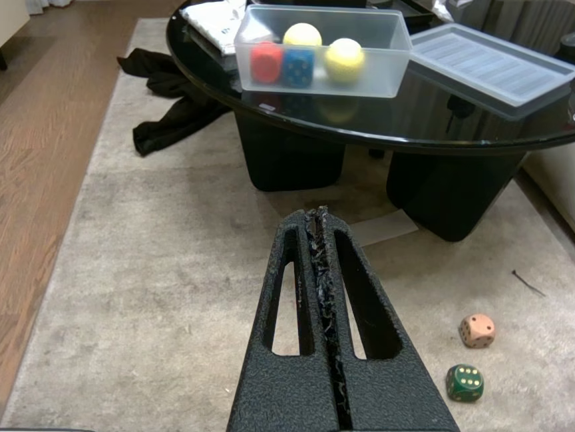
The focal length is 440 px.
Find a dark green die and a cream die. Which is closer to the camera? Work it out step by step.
Dark green die: pixel (465, 383), depth ≈ 71.8 cm
Cream die: pixel (477, 331), depth ≈ 79.8 cm
Depths: 71.8 < 79.8
Answer: dark green die
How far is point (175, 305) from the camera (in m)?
0.887
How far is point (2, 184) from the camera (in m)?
1.171
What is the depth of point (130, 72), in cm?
164.3
